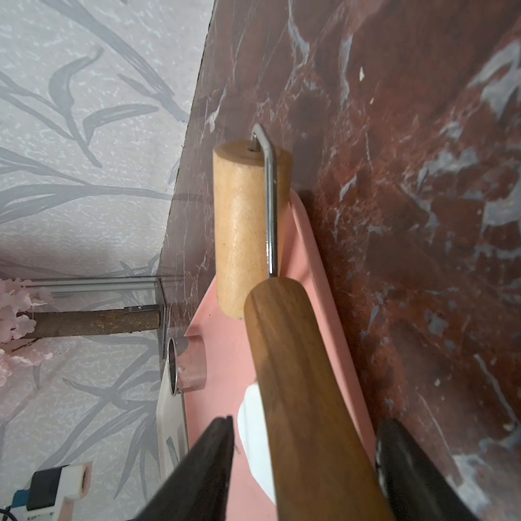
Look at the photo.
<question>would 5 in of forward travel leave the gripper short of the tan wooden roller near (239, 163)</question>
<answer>No.</answer>
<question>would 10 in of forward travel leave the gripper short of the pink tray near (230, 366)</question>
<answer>No.</answer>
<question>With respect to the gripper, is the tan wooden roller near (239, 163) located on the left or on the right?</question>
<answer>Left.</answer>
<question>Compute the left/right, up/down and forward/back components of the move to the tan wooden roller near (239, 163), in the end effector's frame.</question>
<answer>Left: 1.2 in / up: 2.6 in / forward: 2.9 in.</answer>
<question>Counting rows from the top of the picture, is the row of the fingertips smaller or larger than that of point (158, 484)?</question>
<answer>Smaller.</answer>
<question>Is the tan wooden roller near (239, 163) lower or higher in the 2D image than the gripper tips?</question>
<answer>Higher.</answer>
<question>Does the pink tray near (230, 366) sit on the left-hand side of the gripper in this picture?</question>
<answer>Yes.</answer>
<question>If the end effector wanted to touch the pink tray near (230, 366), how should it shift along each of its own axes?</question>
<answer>Left: 2.9 in / down: 5.1 in / forward: 6.1 in.</answer>
